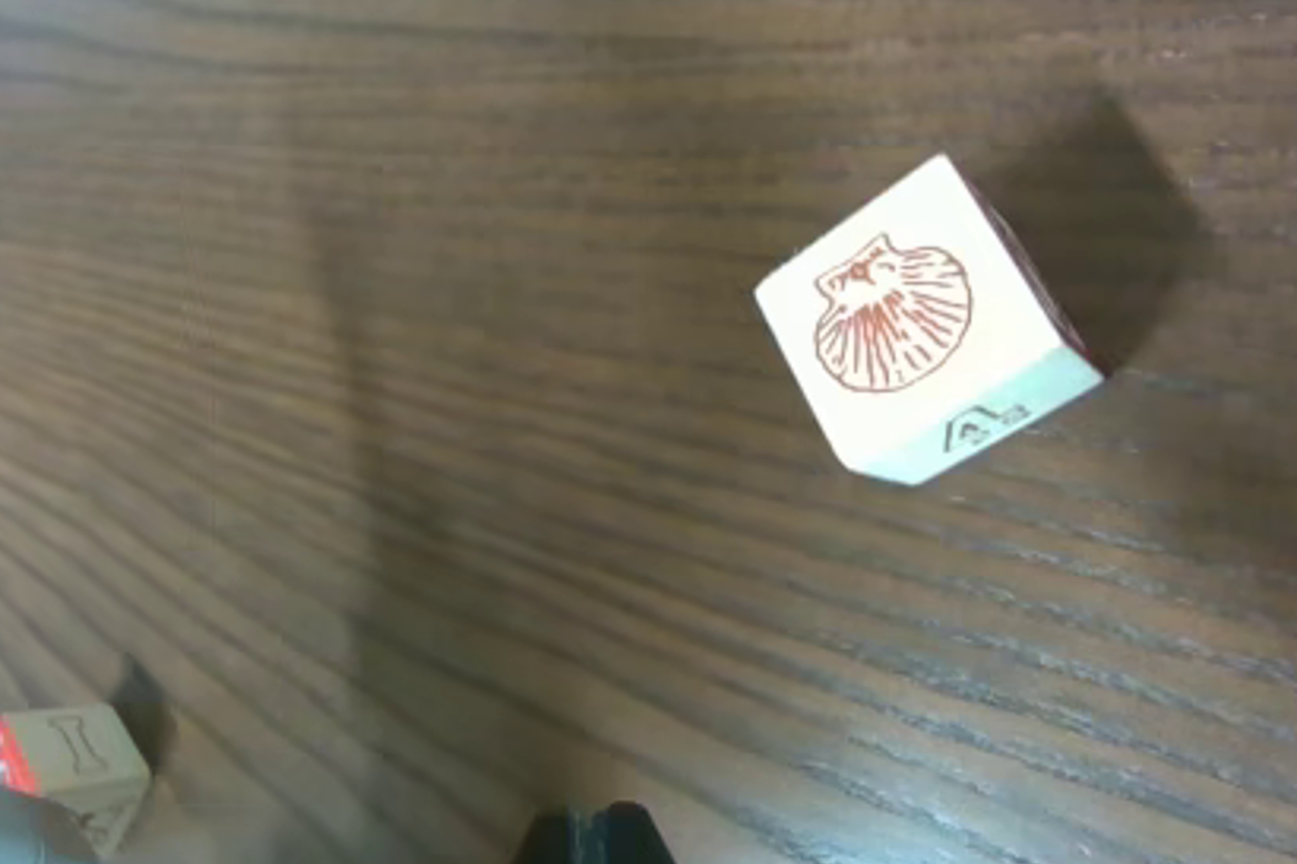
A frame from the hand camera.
Operator: the white block at (934,352) how wide
I need it in centimeters. Roughly is fine.
Robot: 3cm
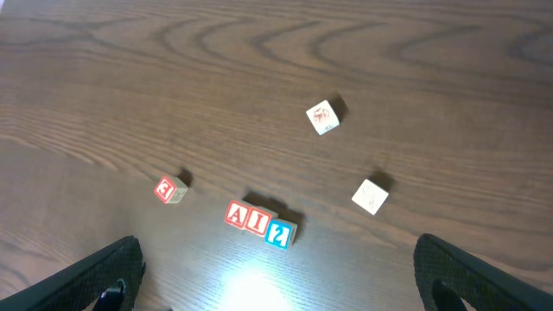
Operator: the blue-lettered block at (281,232) how wide
I need it in centimeters. Roughly is fine.
Robot: 3cm
